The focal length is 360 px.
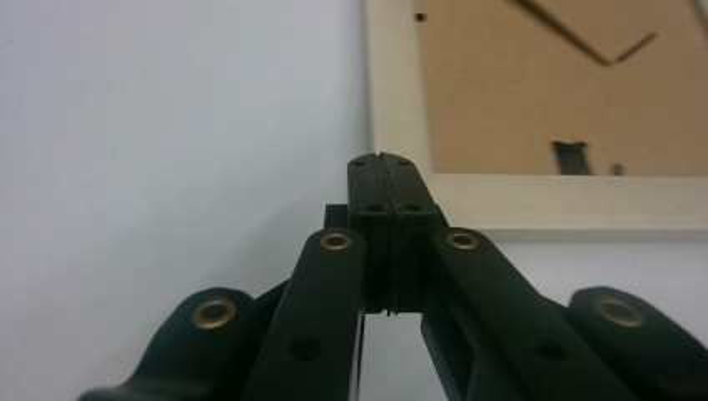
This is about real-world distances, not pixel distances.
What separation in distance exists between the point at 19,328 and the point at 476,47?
22.5cm

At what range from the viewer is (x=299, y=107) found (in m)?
0.169

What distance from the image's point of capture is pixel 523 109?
0.170m

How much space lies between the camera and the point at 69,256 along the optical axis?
0.136m

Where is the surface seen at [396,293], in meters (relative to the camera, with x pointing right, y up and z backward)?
(0.010, -0.022, -0.085)

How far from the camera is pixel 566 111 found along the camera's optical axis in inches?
6.74

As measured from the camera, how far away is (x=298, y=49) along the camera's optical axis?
183 mm

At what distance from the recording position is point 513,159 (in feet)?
0.520

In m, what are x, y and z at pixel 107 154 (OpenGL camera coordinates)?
(-0.105, 0.020, -0.153)

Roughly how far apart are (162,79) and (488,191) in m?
0.156

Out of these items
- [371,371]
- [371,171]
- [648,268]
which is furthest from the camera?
[648,268]

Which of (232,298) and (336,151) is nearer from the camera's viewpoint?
(232,298)

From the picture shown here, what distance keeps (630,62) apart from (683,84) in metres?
0.027

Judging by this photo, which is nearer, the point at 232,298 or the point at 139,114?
the point at 232,298

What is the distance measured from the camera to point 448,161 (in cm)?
15.5

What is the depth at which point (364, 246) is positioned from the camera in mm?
76

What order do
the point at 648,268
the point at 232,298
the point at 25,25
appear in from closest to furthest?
the point at 232,298 < the point at 648,268 < the point at 25,25

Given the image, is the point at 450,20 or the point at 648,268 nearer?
the point at 648,268

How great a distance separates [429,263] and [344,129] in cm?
10.3

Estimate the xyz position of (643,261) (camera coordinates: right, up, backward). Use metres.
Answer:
(0.123, -0.026, -0.153)

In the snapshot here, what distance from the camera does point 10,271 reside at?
0.132 meters

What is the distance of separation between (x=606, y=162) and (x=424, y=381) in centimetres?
12.4

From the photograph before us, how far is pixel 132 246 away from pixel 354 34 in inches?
5.69
